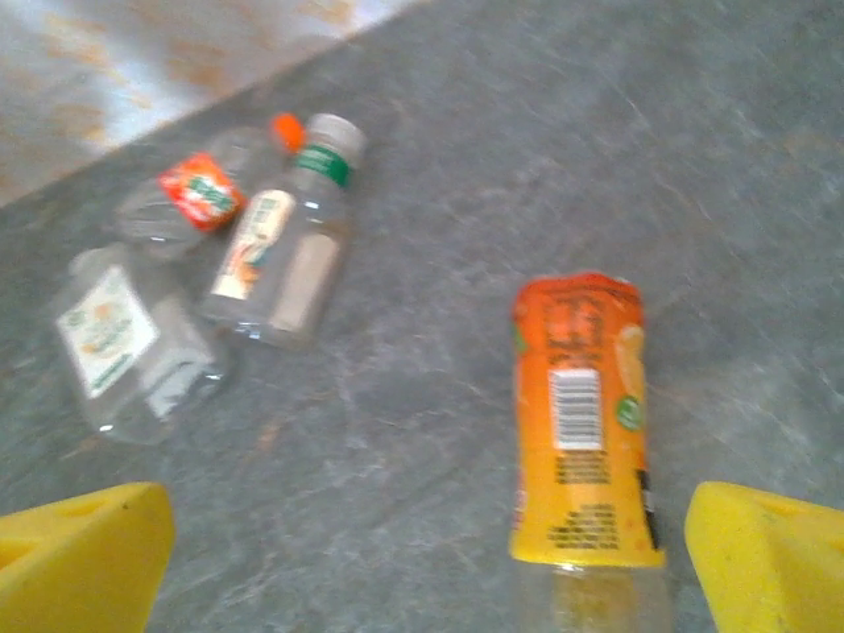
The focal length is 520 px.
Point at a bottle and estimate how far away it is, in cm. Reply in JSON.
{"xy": [292, 238], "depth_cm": 32.6}
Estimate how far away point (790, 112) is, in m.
0.294
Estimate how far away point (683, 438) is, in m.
0.252
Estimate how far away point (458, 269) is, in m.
0.333
